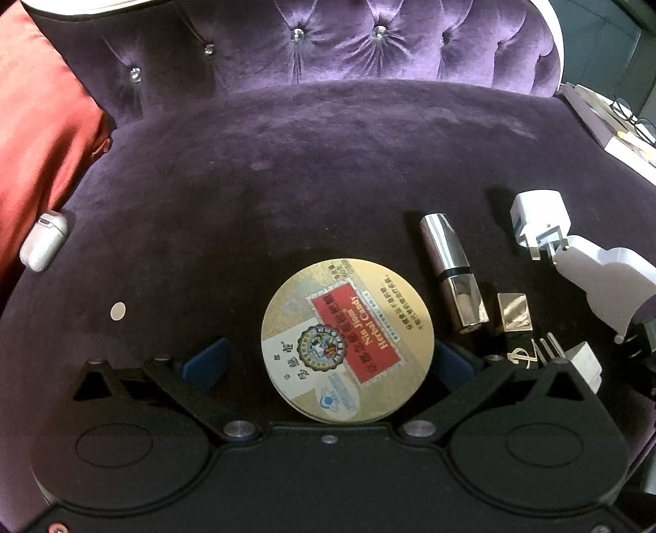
the point at (519, 116) depth value: 288 mm.
the point at (203, 377) depth: 103 mm.
the point at (529, 236) depth value: 170 mm.
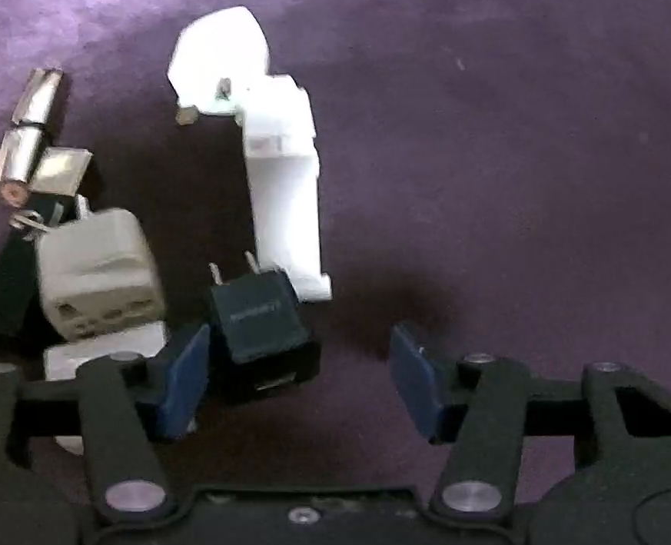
the point at (518, 34) depth value: 274 mm.
the point at (602, 249) depth: 207 mm.
the point at (362, 62) depth value: 257 mm.
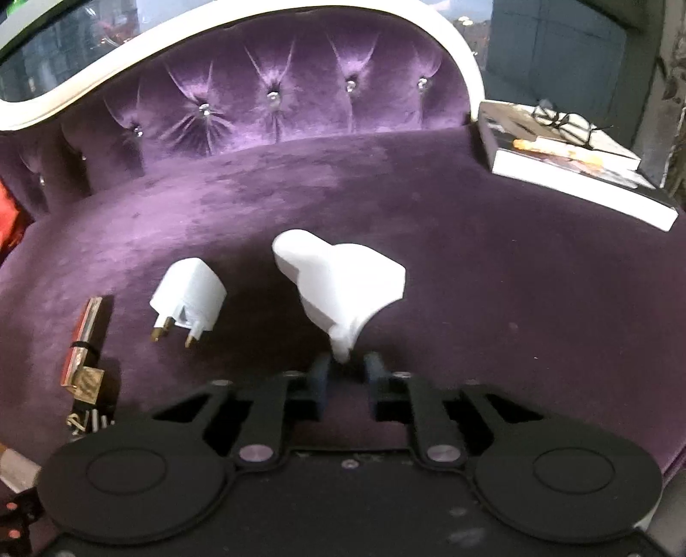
the point at (319, 247) depth value: 189 mm.
the point at (553, 232) depth: 233 mm.
the point at (407, 202) depth value: 257 mm.
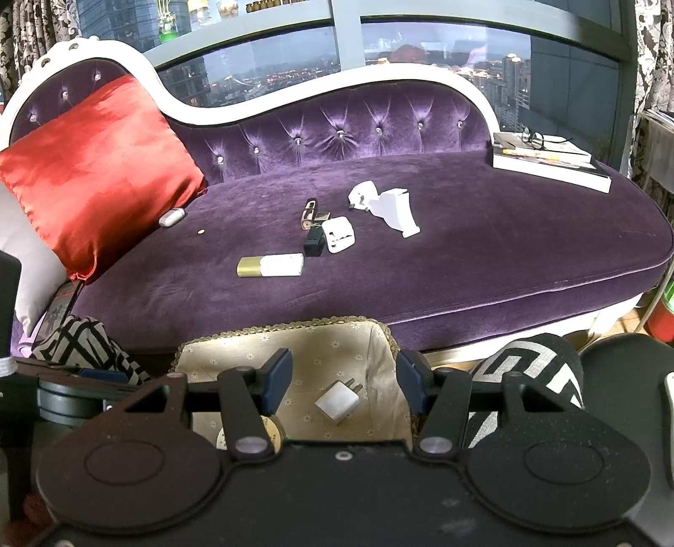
the point at (111, 281) depth value: 421 mm.
the point at (227, 365) depth: 324 mm.
the point at (328, 233) depth value: 378 mm.
